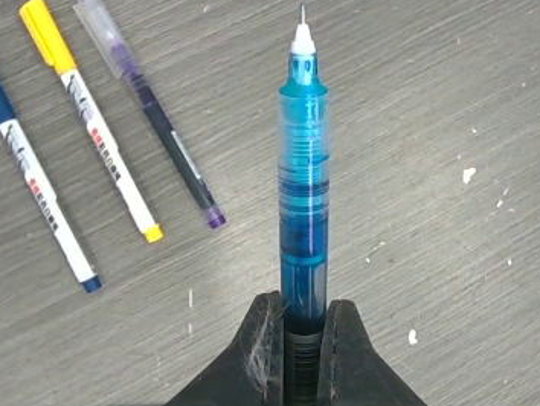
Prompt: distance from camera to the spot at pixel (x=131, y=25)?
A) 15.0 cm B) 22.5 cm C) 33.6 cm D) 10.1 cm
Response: C)

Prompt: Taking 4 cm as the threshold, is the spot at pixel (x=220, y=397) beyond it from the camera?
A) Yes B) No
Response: A)

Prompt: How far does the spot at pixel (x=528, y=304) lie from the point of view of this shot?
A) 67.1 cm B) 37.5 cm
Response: B)

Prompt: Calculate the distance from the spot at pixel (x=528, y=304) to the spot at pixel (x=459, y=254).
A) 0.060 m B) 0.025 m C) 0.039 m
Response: A)

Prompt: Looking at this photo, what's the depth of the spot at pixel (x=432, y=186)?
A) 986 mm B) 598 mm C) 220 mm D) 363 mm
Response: D)

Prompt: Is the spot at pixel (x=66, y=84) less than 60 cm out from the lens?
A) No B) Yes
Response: B)

